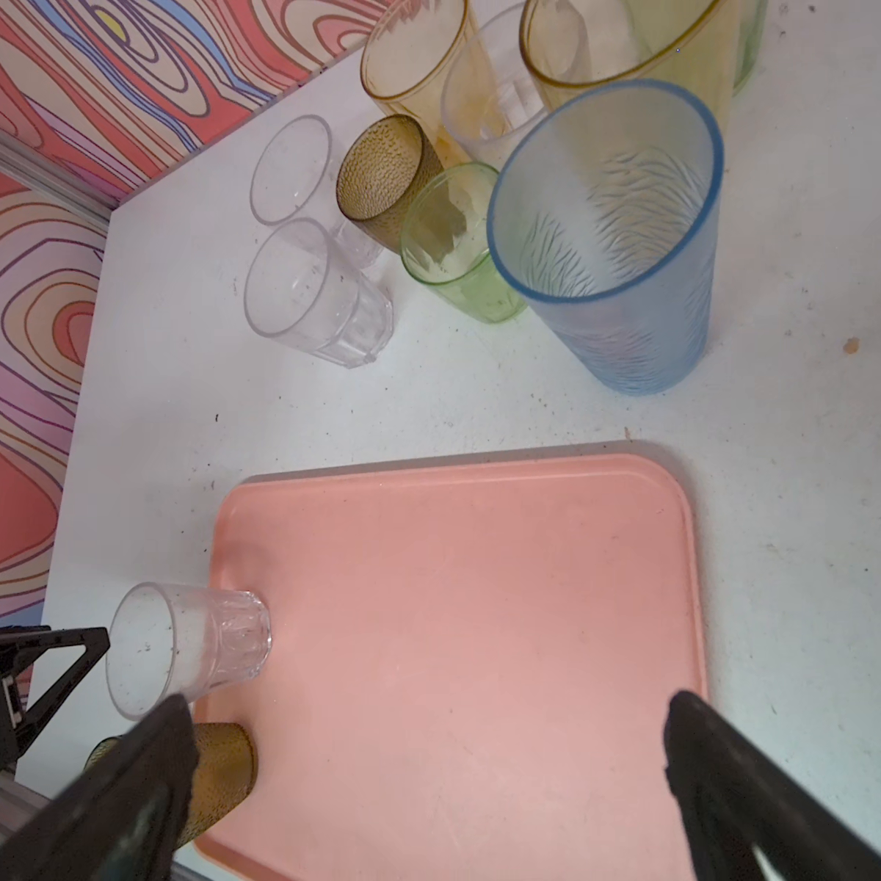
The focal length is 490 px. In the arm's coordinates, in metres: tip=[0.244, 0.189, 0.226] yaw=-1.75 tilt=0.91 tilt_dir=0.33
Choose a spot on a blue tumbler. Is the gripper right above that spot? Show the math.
Blue tumbler: at (603, 209)
Where the gripper would land: (622, 640)
Gap right in the picture ≈ 0.029 m (as if seen from straight overhead; perspective puts the point's pixel left of the landing spot)
Gap up in the picture ≈ 0.188 m
Picture right, in the arm's axes = (cos(yaw), sin(yaw)) = (cos(-1.75), sin(-1.75)) = (-0.178, -0.984)
Picture up, in the arm's axes = (-sin(yaw), cos(yaw)) = (0.984, -0.178)
Move = gap right * picture right + gap up * picture up = 0.029 * (-0.178, -0.984) + 0.188 * (0.984, -0.178) = (0.180, -0.062) m
Goal = tip + move = (0.244, 0.189) + (0.180, -0.062) = (0.424, 0.127) m
Length of the move = sqrt(0.180^2 + (-0.062)^2) = 0.190 m
Lined up (within 0.02 m)? 0.190 >= 0.02, so no
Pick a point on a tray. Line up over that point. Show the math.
Tray: at (481, 600)
Where the gripper would land: (622, 640)
Gap right in the picture ≈ -0.083 m
Gap up in the picture ≈ 0.020 m
Picture right, in the arm's axes = (cos(yaw), sin(yaw)) = (cos(-1.75), sin(-1.75)) = (-0.178, -0.984)
Picture up, in the arm's axes = (-sin(yaw), cos(yaw)) = (0.984, -0.178)
Move = gap right * picture right + gap up * picture up = -0.083 * (-0.178, -0.984) + 0.020 * (0.984, -0.178) = (0.034, 0.078) m
Goal = tip + move = (0.244, 0.189) + (0.034, 0.078) = (0.278, 0.267) m
Length of the move = sqrt(0.034^2 + 0.078^2) = 0.085 m
Lined up to begin with (within 0.02 m)? 0.085 >= 0.02, so no
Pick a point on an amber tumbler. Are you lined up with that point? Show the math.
Amber tumbler: at (393, 163)
Where the gripper would land: (622, 640)
Gap right in the picture ≈ -0.116 m
Gap up in the picture ≈ 0.314 m
Picture right, in the arm's axes = (cos(yaw), sin(yaw)) = (cos(-1.75), sin(-1.75)) = (-0.178, -0.984)
Picture up, in the arm's axes = (-sin(yaw), cos(yaw)) = (0.984, -0.178)
Move = gap right * picture right + gap up * picture up = -0.116 * (-0.178, -0.984) + 0.314 * (0.984, -0.178) = (0.330, 0.058) m
Goal = tip + move = (0.244, 0.189) + (0.330, 0.058) = (0.574, 0.247) m
Length of the move = sqrt(0.330^2 + 0.058^2) = 0.335 m
Lined up (within 0.02 m)? 0.335 >= 0.02, so no
